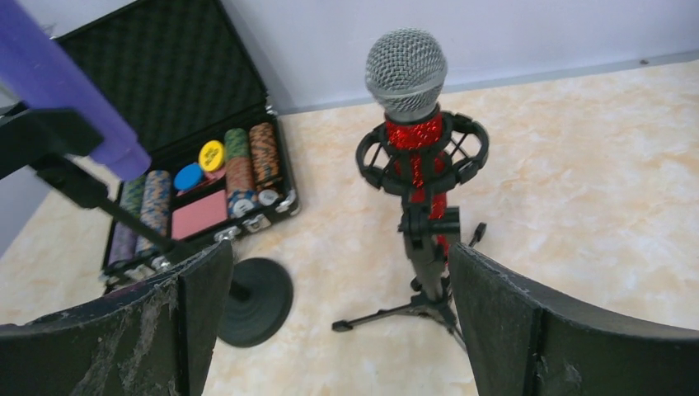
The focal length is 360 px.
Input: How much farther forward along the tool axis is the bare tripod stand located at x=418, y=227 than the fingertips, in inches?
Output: About 1.8 inches.
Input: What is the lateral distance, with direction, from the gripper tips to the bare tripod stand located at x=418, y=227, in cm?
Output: Around 4.6 centimetres right.
